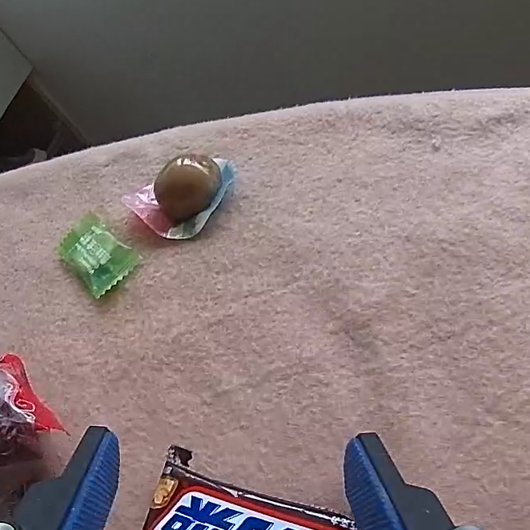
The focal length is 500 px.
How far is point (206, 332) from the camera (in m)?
0.164
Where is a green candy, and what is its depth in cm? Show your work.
Position in the image: (91, 250)
Endpoints: (76, 275), (114, 237)
Size in pixels = √((114 - 76)² + (275 - 237)²) = 54 px
True size ≈ 2.2 cm
Distance from the camera = focal length × true size / size in pixels = 500 × 2.2 / 54 = 20.4 cm
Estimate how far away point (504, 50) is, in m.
0.493
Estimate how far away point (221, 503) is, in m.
0.119
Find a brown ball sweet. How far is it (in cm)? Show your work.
Position in the image: (184, 186)
Endpoints: (158, 205), (216, 163)
Size in pixels = √((216 - 158)² + (205 - 163)²) = 72 px
True size ≈ 2.8 cm
Distance from the camera = focal length × true size / size in pixels = 500 × 2.8 / 72 = 19.4 cm
